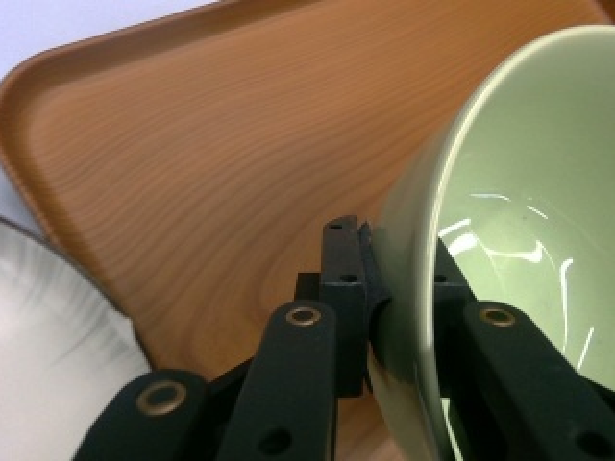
Looking through the camera, point (402,25) is about 23 centimetres away.
Judging by eye, point (252,312) is 16 centimetres from the camera.
The depth of point (377,62) is 22 centimetres.
The camera's distance to point (346,310) comes out to 8 centimetres.
